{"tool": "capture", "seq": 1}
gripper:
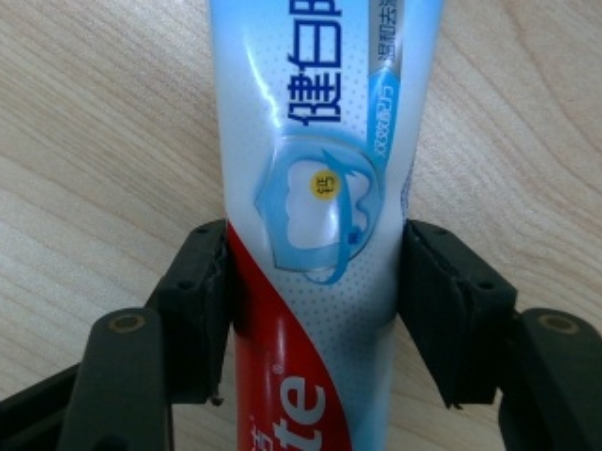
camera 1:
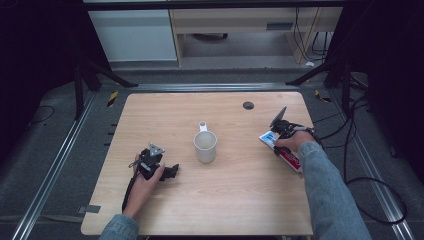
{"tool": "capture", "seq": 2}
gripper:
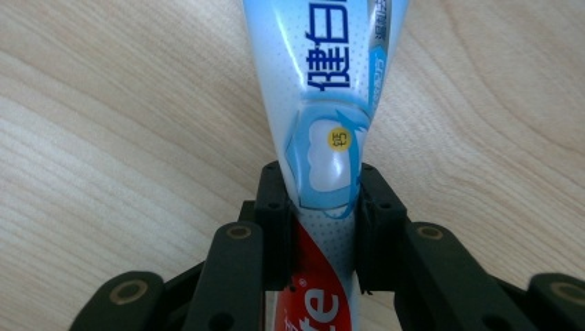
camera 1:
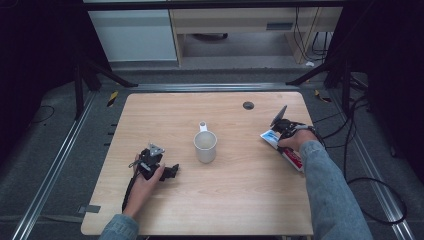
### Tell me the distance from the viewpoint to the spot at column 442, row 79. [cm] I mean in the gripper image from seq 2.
The spot at column 442, row 79 is at a depth of 11.2 cm.

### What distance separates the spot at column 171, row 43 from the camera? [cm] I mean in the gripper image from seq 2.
The distance between the lens and the spot at column 171, row 43 is 10.5 cm.

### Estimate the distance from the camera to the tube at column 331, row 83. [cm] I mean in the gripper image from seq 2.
Looking through the camera, the tube at column 331, row 83 is about 7.1 cm away.

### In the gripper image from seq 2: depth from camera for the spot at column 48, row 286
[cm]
Judging by eye, the spot at column 48, row 286 is 12.5 cm from the camera.

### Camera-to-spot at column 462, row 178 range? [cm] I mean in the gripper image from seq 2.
Measured from the camera, the spot at column 462, row 178 is 12.1 cm away.

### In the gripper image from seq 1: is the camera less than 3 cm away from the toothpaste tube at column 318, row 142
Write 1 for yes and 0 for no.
0

